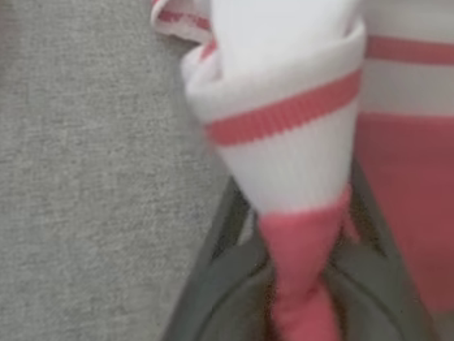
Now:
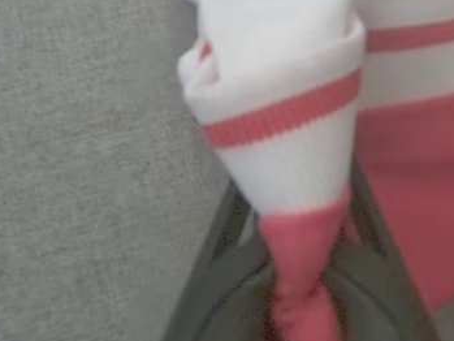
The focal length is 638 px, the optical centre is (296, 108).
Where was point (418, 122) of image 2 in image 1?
moved
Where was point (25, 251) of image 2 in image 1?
out of view
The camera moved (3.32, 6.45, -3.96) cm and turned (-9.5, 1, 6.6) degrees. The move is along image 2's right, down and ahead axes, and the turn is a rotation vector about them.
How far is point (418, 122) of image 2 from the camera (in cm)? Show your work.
In image 1: it moved, so can't triangulate
Depth by eye ≈ 11.0 cm
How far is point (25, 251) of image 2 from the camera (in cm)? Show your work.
In image 1: out of view, so can't triangulate
Depth by eye ≈ 14.3 cm
